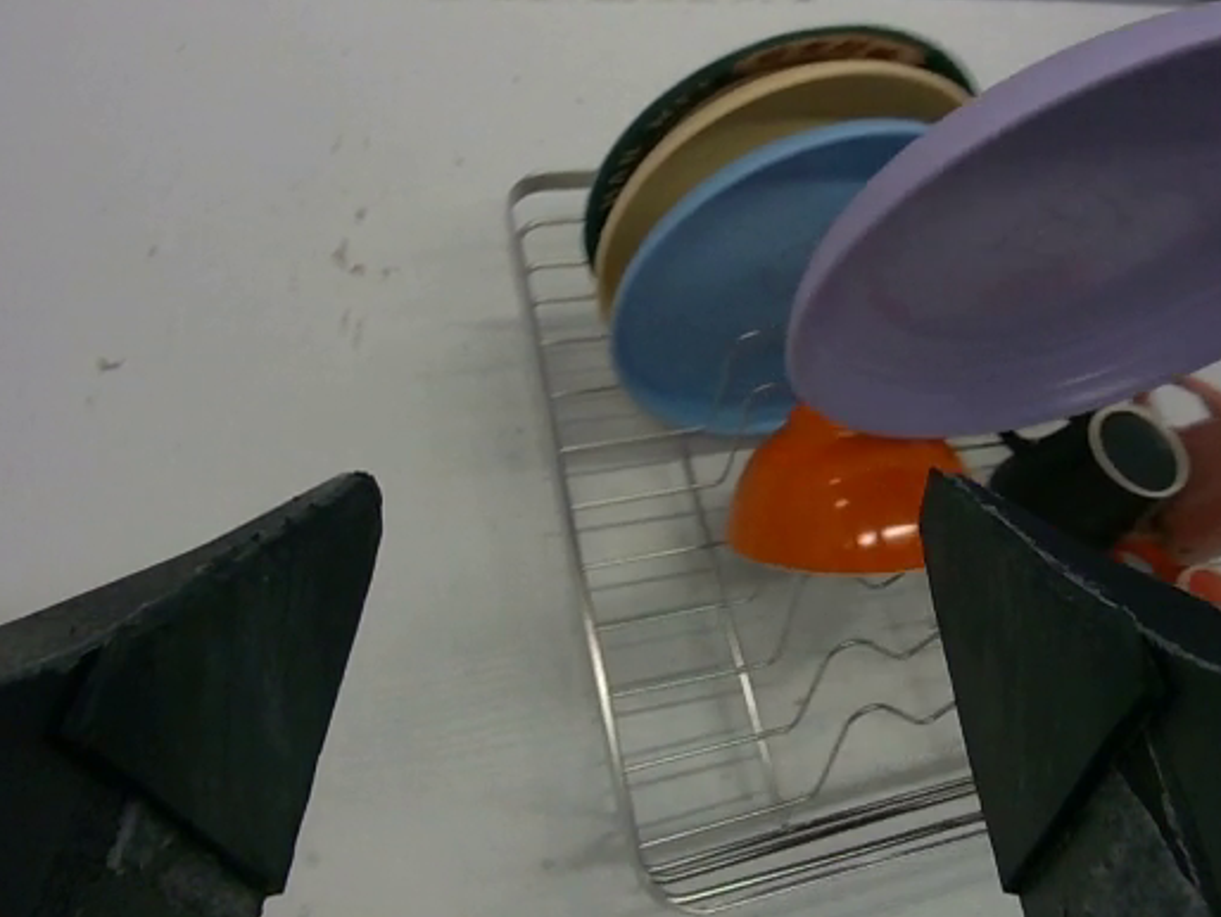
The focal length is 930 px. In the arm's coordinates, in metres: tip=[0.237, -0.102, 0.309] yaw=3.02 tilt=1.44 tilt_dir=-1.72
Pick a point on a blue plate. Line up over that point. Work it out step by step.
Blue plate: at (713, 302)
Going straight down, the gripper lands at: (509, 820)
Error right in the picture ≈ 0.060 m
Error up in the picture ≈ 0.191 m
Picture right, in the arm's axes = (cos(yaw), sin(yaw)) = (cos(3.02), sin(3.02)) = (-0.993, 0.121)
Picture up, in the arm's axes = (-sin(yaw), cos(yaw)) = (-0.121, -0.993)
Move = error right × picture right + error up × picture up = 0.060 × (-0.993, 0.121) + 0.191 × (-0.121, -0.993) = (-0.083, -0.182) m
Target = tip + move = (0.237, -0.102) + (-0.083, -0.182) = (0.154, -0.284) m
Distance to move = √((-0.083)² + (-0.182)²) = 0.200 m
Lined up before moving (within 0.02 m)? 0.200 ≥ 0.02, so no
